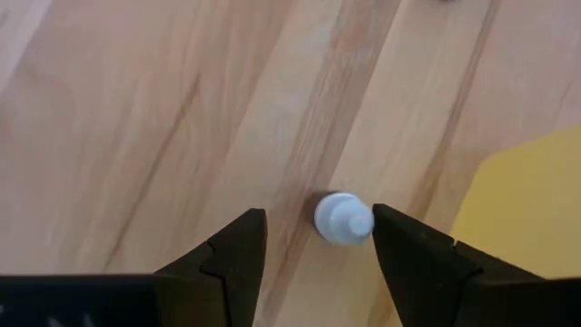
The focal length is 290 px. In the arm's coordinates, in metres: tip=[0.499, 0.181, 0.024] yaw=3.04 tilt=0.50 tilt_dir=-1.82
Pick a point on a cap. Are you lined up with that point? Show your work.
Cap: pixel (343, 219)
Spot straight below the gripper: (320, 214)
Offset right in the image ~ 0.003 m
Offset up in the image ~ -0.001 m
Image right, in the arm's axes = (cos(yaw), sin(yaw)) = (cos(3.04), sin(3.04)) = (-0.995, 0.101)
Image up, in the arm's axes = (-sin(yaw), cos(yaw)) = (-0.101, -0.995)
Move = offset right * image right + offset up * image up = 0.003 * (-0.995, 0.101) + (-0.001) * (-0.101, -0.995) = (-0.003, 0.001) m
Goal = tip + move = (0.499, 0.181) + (-0.003, 0.001) = (0.496, 0.182) m
Length of the move = sqrt((-0.003)**2 + 0.001**2) = 0.003 m
Lined up (within 0.02 m)? 0.003 < 0.02, so yes
